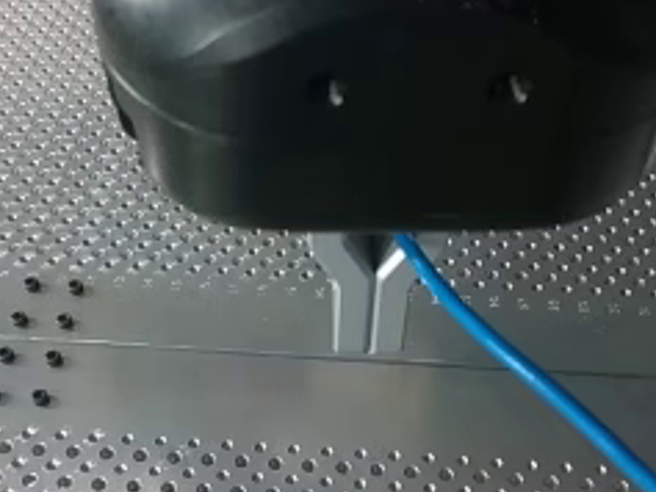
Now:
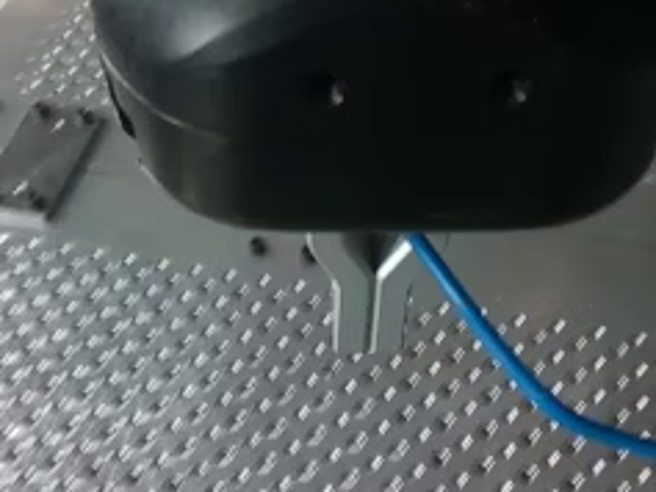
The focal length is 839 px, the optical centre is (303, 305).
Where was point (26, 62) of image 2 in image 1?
out of view
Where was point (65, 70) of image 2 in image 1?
out of view
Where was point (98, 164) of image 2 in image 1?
out of view
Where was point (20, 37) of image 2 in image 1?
out of view
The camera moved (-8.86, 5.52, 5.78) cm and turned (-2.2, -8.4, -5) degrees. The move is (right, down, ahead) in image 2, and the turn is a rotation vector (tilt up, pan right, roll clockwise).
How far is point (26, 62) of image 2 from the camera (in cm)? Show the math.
Match in image 1: out of view, so can't triangulate
Depth ≈ 60.2 cm
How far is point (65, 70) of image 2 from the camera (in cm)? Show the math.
Match in image 1: out of view, so can't triangulate
Depth ≈ 59.4 cm
